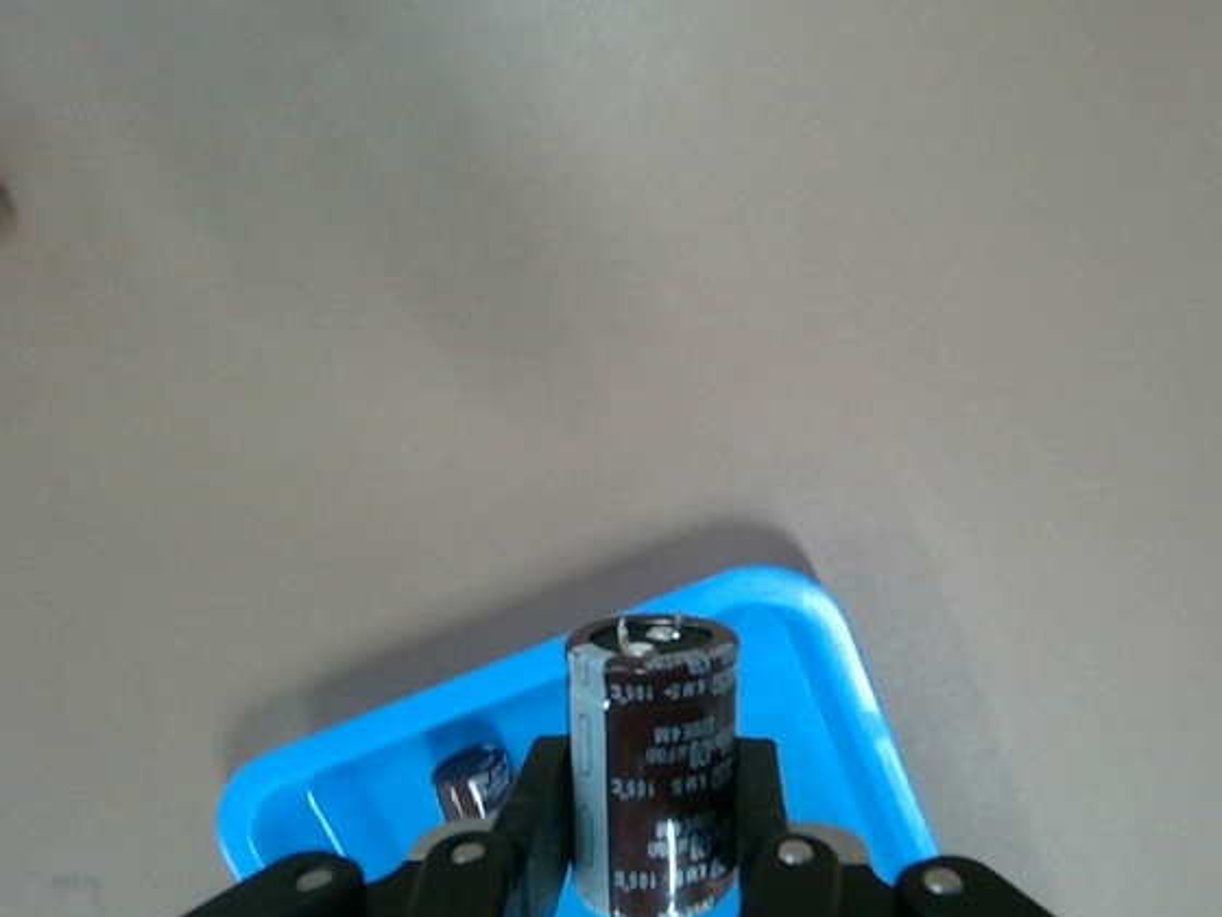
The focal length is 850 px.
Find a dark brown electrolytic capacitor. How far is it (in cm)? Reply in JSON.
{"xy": [649, 715], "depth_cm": 13.5}
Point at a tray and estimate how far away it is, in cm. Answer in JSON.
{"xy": [841, 673], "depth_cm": 31.8}
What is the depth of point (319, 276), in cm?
31.3
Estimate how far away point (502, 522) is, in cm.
33.4
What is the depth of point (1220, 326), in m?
0.322
